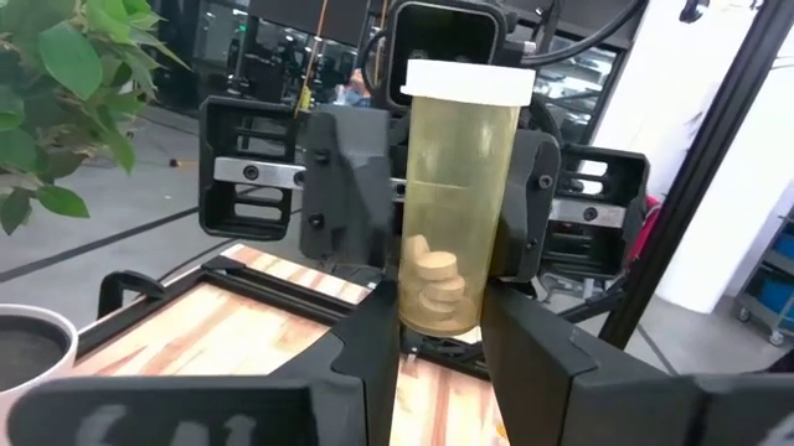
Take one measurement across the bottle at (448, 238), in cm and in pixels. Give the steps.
Real span: about 6.1 cm
Edges: (437, 334), (470, 65)
Apparent span = sqrt((470 - 437)^2 + (334 - 65)^2) = 271 px
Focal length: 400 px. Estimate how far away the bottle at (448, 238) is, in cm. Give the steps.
Distance = focal length * real span / apparent span = 400 * 6.1 / 271 = 9.0 cm
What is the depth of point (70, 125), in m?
0.252
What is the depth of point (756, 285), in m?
4.028
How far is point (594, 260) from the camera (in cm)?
18.7
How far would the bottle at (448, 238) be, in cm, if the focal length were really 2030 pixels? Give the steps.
Distance = focal length * real span / apparent span = 2030 * 6.1 / 271 = 45.7 cm
